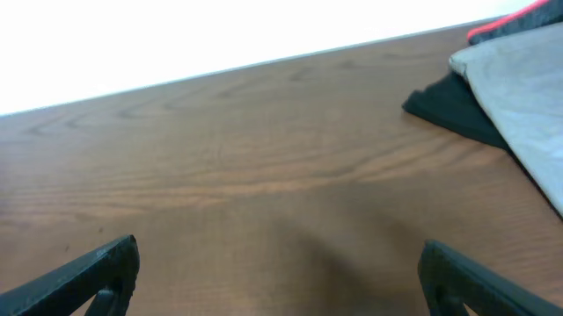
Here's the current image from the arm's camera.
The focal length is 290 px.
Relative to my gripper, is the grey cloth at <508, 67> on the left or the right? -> right
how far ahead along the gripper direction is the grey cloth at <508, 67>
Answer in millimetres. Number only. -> 300
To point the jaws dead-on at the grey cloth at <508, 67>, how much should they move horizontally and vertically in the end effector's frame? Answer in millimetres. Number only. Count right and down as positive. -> (287, -27)
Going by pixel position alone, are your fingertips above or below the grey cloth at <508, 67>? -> below
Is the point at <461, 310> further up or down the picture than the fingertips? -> down
